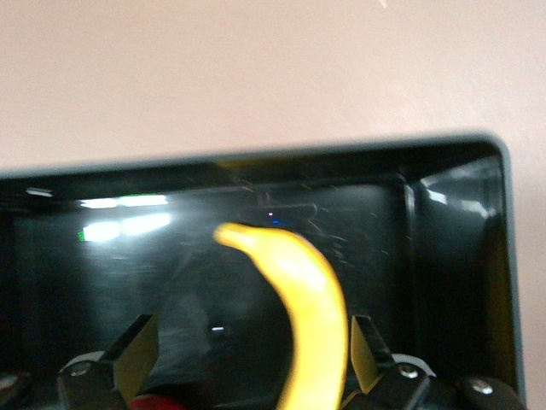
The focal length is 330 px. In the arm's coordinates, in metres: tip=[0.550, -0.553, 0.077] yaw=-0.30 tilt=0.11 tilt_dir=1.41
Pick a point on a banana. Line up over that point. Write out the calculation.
Banana: pixel (303, 299)
Spot straight below the gripper: (263, 294)
Error right in the picture ≈ 0.026 m
Error up in the picture ≈ 0.008 m
Picture right, in the arm's axes = (cos(yaw), sin(yaw)) = (cos(-0.30), sin(-0.30)) = (0.955, -0.296)
Picture up, in the arm's axes = (-sin(yaw), cos(yaw)) = (0.296, 0.955)
Move = error right × picture right + error up × picture up = 0.026 × (0.955, -0.296) + 0.008 × (0.296, 0.955) = (0.027, 0.000) m
Target = tip + move = (0.550, -0.553) + (0.027, 0.000) = (0.577, -0.553) m
Distance to move = √(0.027² + 0.000²) = 0.027 m
Lined up before the move (within 0.02 m)? 0.027 ≥ 0.02, so no
